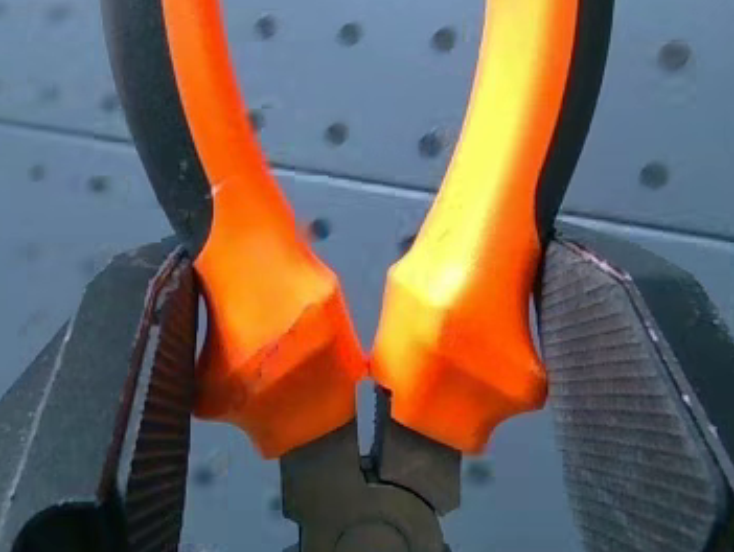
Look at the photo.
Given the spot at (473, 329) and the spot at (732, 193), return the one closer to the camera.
The spot at (473, 329)
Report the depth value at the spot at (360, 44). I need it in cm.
About 21.0 cm
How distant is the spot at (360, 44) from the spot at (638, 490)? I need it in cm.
About 15.7 cm
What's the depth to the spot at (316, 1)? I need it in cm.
About 21.3 cm
